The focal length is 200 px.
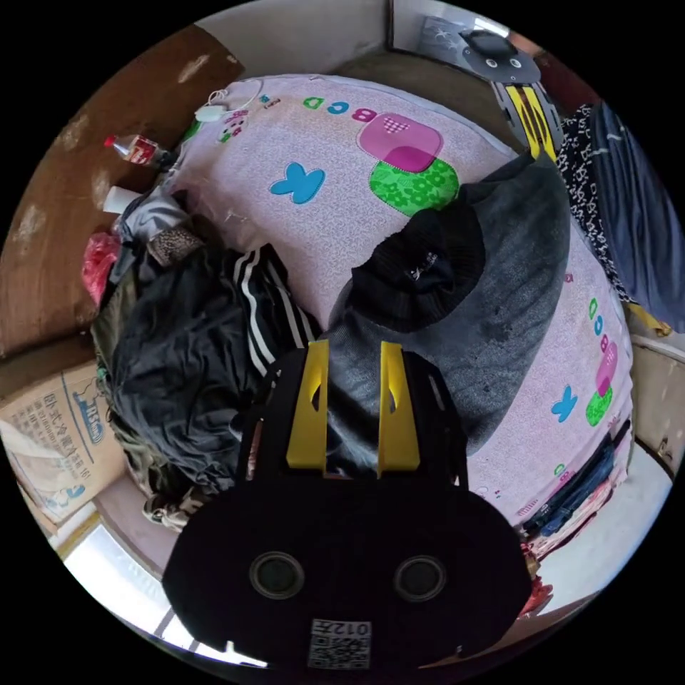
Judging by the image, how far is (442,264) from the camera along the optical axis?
212 millimetres

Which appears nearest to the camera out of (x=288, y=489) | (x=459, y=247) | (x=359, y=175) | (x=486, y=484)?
(x=288, y=489)

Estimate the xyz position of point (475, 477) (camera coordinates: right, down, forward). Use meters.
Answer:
(0.275, 0.273, 0.314)

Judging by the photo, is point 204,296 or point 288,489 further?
point 204,296

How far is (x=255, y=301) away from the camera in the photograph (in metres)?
0.245

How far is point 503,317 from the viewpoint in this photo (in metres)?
0.239

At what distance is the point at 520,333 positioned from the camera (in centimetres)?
23.7

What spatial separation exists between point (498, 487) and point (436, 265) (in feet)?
1.643

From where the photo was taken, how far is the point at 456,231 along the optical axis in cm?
19.3

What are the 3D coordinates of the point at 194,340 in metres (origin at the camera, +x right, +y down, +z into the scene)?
(-0.217, -0.011, 0.240)

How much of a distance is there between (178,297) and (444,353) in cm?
39.8

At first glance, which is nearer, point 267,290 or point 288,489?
point 288,489

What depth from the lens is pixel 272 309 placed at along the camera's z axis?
0.827ft

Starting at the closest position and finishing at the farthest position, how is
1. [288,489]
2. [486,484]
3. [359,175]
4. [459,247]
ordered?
[288,489] < [459,247] < [359,175] < [486,484]

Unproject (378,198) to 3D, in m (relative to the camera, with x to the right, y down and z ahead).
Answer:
(0.049, -0.223, 0.247)

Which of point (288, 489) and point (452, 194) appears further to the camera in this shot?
point (452, 194)

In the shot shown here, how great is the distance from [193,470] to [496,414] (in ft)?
1.950

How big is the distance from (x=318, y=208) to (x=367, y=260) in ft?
0.406

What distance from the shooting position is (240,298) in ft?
0.805

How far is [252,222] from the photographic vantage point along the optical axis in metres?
0.282

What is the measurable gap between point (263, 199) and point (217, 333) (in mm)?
239

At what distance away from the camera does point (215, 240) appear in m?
0.266

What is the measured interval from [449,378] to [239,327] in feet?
1.007
